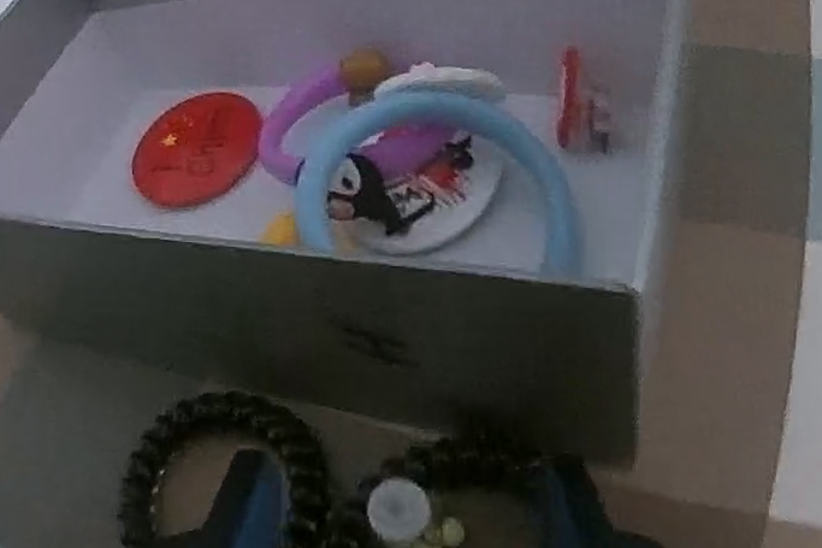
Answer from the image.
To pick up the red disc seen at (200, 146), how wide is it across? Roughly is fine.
roughly 4 centimetres
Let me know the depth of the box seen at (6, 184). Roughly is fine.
roughly 19 centimetres
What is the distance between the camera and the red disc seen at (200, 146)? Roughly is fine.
roughly 21 centimetres
